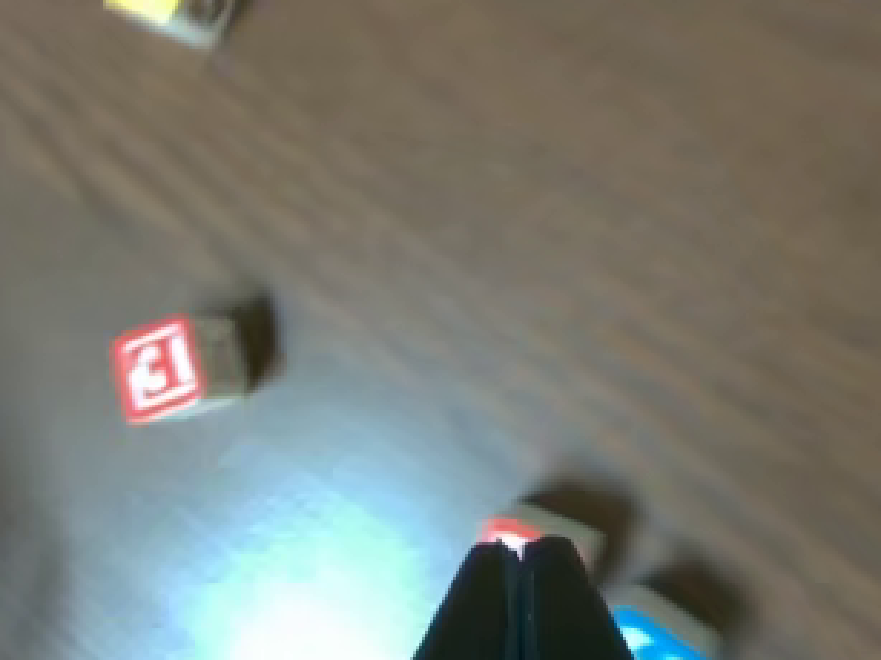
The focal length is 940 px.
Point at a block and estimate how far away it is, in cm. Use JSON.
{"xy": [182, 368], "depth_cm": 30.9}
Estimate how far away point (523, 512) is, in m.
0.289
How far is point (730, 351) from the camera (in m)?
0.294
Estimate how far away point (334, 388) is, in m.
0.327
